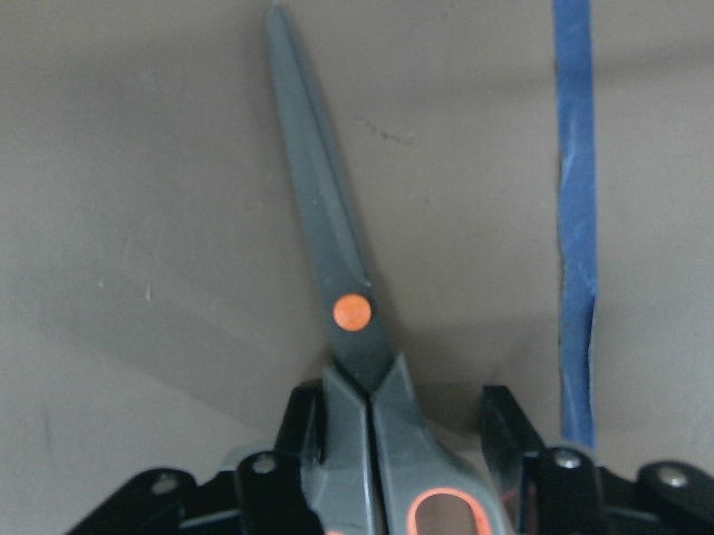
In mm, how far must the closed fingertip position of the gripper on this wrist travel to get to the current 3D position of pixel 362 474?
20

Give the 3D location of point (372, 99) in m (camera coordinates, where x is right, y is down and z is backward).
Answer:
(0.003, -0.046, -0.142)

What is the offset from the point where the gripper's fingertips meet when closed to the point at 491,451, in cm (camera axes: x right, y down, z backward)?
(2.4, -0.7, 1.7)

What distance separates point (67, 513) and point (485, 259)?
0.146 meters

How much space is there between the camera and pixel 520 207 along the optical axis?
0.485ft

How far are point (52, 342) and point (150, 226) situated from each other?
4.4 cm

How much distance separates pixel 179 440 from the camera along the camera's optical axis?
0.501 ft

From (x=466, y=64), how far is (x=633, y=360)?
10.0 cm

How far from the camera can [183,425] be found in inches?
5.99

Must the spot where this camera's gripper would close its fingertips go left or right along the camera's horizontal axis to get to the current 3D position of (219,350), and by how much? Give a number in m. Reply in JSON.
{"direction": "left", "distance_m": 0.053}

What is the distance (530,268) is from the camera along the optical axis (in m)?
0.150

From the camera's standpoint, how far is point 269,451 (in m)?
0.116

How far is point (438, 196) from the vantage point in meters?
0.147

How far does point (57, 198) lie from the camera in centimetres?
14.2

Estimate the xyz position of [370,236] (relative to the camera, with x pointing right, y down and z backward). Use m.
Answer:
(0.003, -0.008, -0.147)

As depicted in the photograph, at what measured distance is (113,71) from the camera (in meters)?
0.138

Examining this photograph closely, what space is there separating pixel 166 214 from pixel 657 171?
0.140 meters

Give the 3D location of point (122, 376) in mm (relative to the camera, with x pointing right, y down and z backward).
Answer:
(-69, 32, -149)

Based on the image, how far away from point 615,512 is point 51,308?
150 mm

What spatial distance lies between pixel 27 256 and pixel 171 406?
0.190ft

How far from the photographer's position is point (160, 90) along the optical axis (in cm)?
13.9
